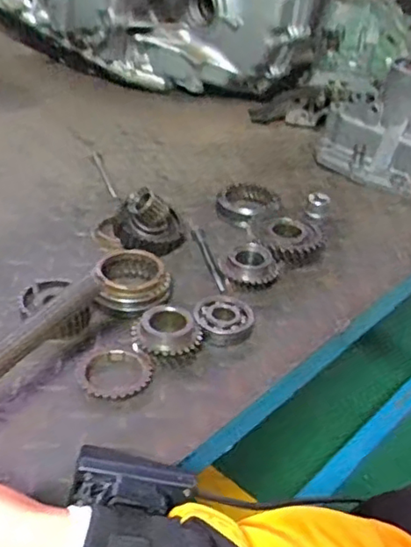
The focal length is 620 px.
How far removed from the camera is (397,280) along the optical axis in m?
0.638

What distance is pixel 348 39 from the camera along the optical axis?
103.9cm

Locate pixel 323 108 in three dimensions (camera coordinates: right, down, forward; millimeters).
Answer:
(167, -233, 895)

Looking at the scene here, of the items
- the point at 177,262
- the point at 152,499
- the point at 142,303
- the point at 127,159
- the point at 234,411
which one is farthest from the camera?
the point at 127,159

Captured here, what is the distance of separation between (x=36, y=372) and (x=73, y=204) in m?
0.270

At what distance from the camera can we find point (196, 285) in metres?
0.603

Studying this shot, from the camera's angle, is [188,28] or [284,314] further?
[188,28]

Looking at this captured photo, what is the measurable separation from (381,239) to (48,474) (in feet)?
1.478

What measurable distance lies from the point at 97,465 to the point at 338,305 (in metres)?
0.321

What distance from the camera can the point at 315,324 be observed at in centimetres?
55.3

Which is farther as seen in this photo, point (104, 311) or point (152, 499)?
point (104, 311)

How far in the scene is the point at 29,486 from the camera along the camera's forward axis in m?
0.389

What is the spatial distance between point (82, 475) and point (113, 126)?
0.645m

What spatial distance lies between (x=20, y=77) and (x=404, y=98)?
0.606 m

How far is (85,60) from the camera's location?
3.409ft

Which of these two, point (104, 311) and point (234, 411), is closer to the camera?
point (234, 411)

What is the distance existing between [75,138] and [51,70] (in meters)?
0.284

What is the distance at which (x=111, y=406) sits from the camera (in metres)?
0.454

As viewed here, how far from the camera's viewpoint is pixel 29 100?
0.958 metres

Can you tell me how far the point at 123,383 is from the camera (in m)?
0.468

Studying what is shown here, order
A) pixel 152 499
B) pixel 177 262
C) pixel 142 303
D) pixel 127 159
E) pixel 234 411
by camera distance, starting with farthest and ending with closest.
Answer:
pixel 127 159
pixel 177 262
pixel 142 303
pixel 234 411
pixel 152 499

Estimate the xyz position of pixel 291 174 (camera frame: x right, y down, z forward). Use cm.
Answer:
(11.0, -12.8, 80.9)

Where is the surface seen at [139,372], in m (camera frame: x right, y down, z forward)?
(-0.051, 0.077, 0.478)
